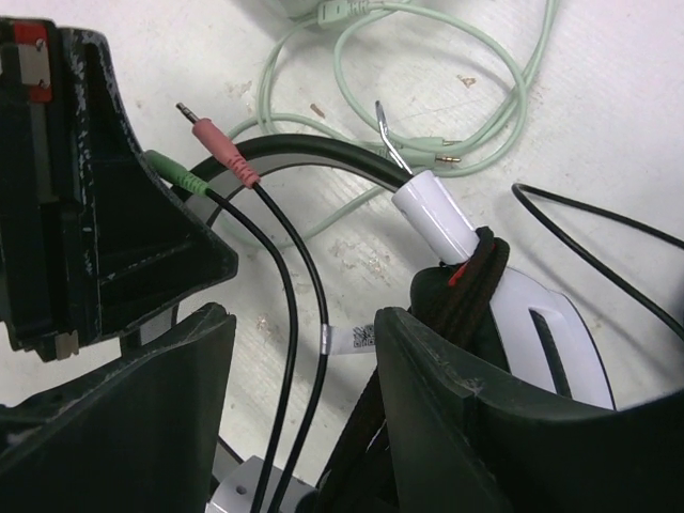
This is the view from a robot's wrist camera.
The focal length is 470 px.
The extra depth of the spot at (x=542, y=180) over the spot at (x=220, y=255) is 0.071 m.
Looking through the camera, the spot at (x=558, y=475) is about 0.050 m away.
Measured from the camera, the closer of the spot at (x=314, y=254) and the spot at (x=465, y=420) is the spot at (x=465, y=420).
The camera sees the spot at (x=527, y=329) at a depth of 0.155 m.
In camera coordinates, the spot at (x=398, y=61) has a depth of 0.291 m.
In the real scene, the spot at (x=558, y=475) and the spot at (x=542, y=180) are separated by 0.255 m, point to point.
As the crow flies, the spot at (x=398, y=61) to the spot at (x=465, y=420) is 0.266 m.
